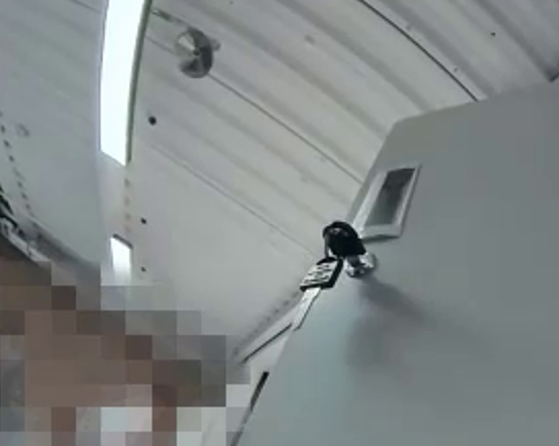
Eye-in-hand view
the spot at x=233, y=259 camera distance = 284cm.
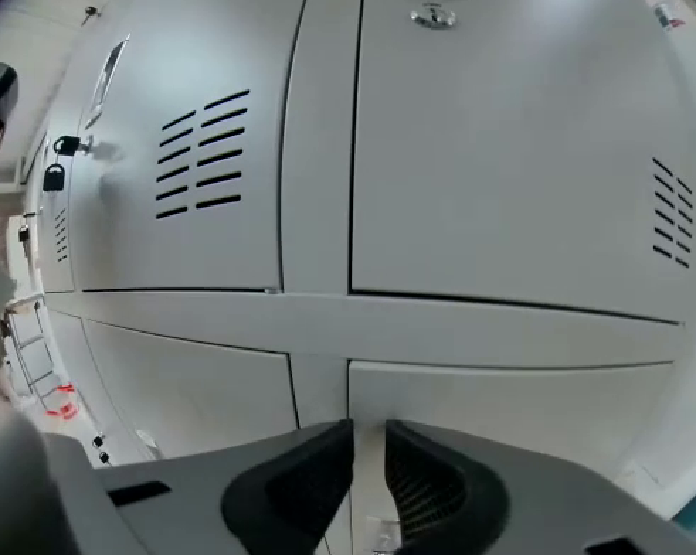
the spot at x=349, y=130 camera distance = 8cm.
